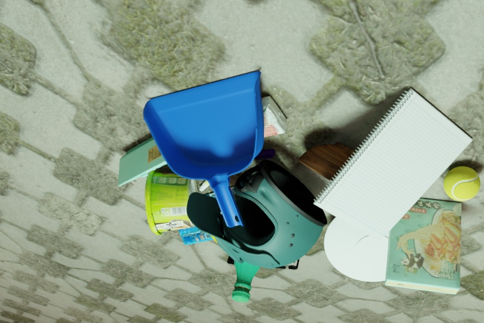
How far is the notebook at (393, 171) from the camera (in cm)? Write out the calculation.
Opposite edges: (439, 110), (345, 222)
Real span ≈ 25.4 cm
Span in pixels = sqrt((439 - 345)^2 + (222 - 110)^2) = 146 px
Focal length ≈ 550 px
Depth = focal length * real span / span in pixels = 550 * 25.4 / 146 = 95.7 cm
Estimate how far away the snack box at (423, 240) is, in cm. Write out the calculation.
Opposite edges: (424, 198), (424, 291)
Real span ≈ 19.2 cm
Span in pixels = 291 - 198 = 93 px
Depth = focal length * real span / span in pixels = 550 * 19.2 / 93 = 113.5 cm
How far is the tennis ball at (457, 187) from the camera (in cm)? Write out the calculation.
Opposite edges: (443, 183), (480, 183)
Real span ≈ 6.9 cm
Span in pixels = 480 - 443 = 37 px
Depth = focal length * real span / span in pixels = 550 * 6.9 / 37 = 102.6 cm
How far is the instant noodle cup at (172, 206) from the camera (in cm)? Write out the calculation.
Opposite edges: (157, 171), (157, 235)
Real span ≈ 14.3 cm
Span in pixels = 235 - 171 = 64 px
Depth = focal length * real span / span in pixels = 550 * 14.3 / 64 = 122.9 cm
